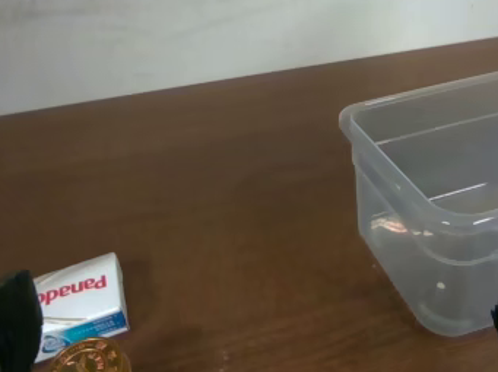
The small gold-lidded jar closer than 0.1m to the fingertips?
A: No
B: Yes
A
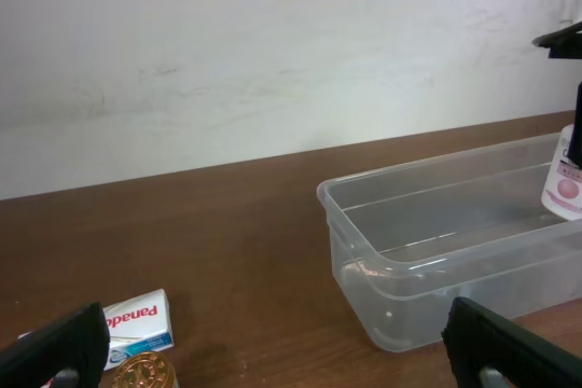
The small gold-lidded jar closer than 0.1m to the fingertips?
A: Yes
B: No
B
